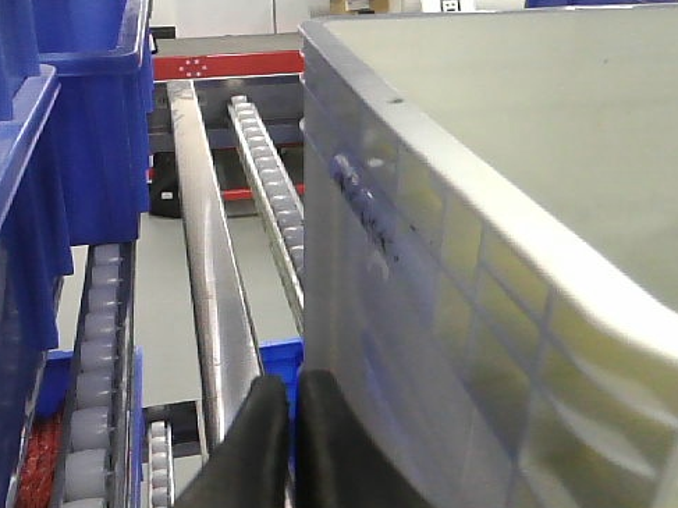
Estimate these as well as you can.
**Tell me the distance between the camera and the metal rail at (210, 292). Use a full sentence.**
The photo places the metal rail at (210, 292) at a depth of 50cm.

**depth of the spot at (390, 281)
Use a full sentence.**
The distance from the camera to the spot at (390, 281) is 24cm.

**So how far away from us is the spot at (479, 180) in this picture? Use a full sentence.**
In camera coordinates, the spot at (479, 180) has a depth of 18cm.

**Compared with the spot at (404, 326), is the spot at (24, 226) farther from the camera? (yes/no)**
yes

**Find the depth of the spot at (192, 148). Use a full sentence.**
Seen from the camera, the spot at (192, 148) lies at a depth of 80cm.

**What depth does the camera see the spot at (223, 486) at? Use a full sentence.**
The depth of the spot at (223, 486) is 8cm.

